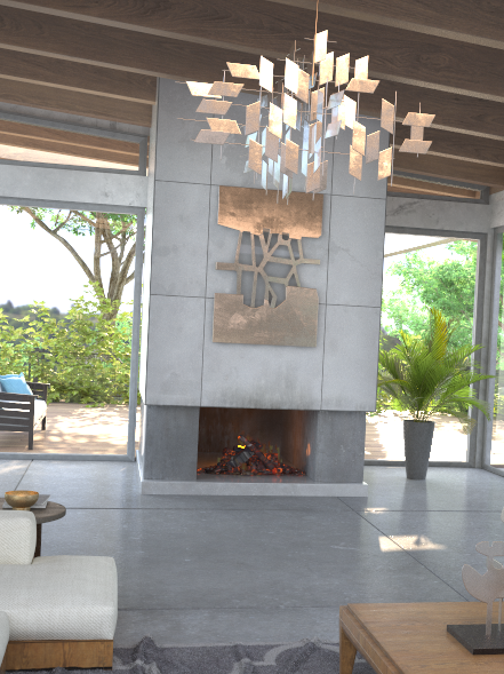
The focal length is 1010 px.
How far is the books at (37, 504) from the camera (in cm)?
560.8
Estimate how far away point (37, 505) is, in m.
5.601
